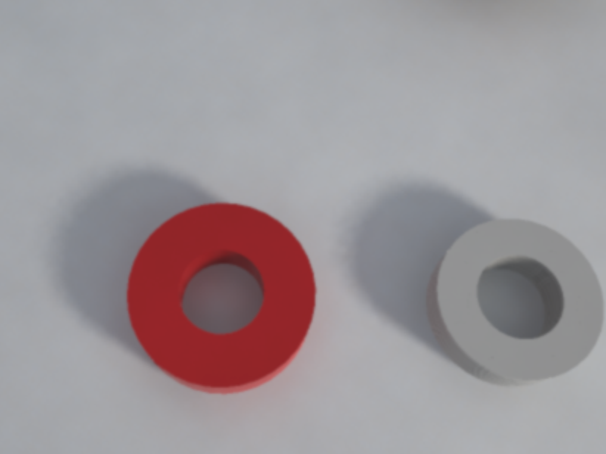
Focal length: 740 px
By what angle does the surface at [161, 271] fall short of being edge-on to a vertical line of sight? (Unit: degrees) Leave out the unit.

90

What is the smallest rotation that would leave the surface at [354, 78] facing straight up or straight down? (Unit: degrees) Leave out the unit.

0

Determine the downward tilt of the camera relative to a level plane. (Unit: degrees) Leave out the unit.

71

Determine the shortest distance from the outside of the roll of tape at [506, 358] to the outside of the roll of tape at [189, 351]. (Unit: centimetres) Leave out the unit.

4.5

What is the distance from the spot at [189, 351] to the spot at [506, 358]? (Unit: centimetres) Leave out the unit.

11.4

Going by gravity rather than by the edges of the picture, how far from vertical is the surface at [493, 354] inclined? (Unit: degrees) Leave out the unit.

90

